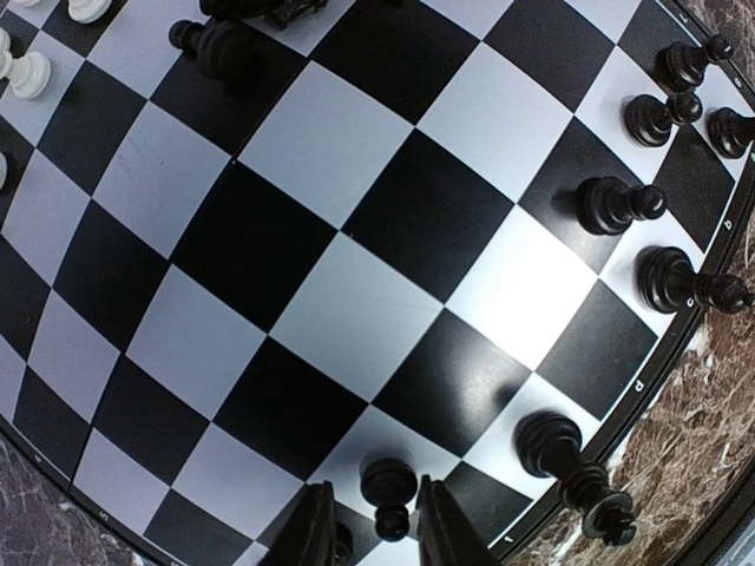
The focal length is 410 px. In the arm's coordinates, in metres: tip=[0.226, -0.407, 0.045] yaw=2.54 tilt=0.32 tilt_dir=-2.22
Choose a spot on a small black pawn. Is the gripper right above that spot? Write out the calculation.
Small black pawn: pixel (389, 486)
Where the gripper would land: (376, 499)
Error right in the image ≈ 0.004 m
Error up in the image ≈ 0.000 m
Image right, in the arm's axes = (cos(yaw), sin(yaw)) = (cos(2.54), sin(2.54)) = (-0.824, 0.566)
Image up, in the arm's axes = (-sin(yaw), cos(yaw)) = (-0.566, -0.824)
Move = error right · image right + error up · image up = 0.004 · (-0.824, 0.566) + 0.000 · (-0.566, -0.824) = (-0.003, 0.002) m
Goal = tip + move = (0.226, -0.407) + (-0.003, 0.002) = (0.223, -0.405) m
Length of the move = √((-0.003)² + 0.002²) = 0.004 m
Lined up (within 0.02 m)? 0.004 < 0.02, so yes
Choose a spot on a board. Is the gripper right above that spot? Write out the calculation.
Board: pixel (319, 265)
Where the gripper would land: (376, 499)
Error right in the image ≈ -0.014 m
Error up in the image ≈ 0.059 m
Image right, in the arm's axes = (cos(yaw), sin(yaw)) = (cos(2.54), sin(2.54)) = (-0.824, 0.566)
Image up, in the arm's axes = (-sin(yaw), cos(yaw)) = (-0.566, -0.824)
Move = error right · image right + error up · image up = -0.014 · (-0.824, 0.566) + 0.059 · (-0.566, -0.824) = (-0.022, -0.057) m
Goal = tip + move = (0.226, -0.407) + (-0.022, -0.057) = (0.204, -0.464) m
Length of the move = √((-0.022)² + (-0.057)²) = 0.061 m
Lined up (within 0.02 m)? 0.061 ≥ 0.02, so no
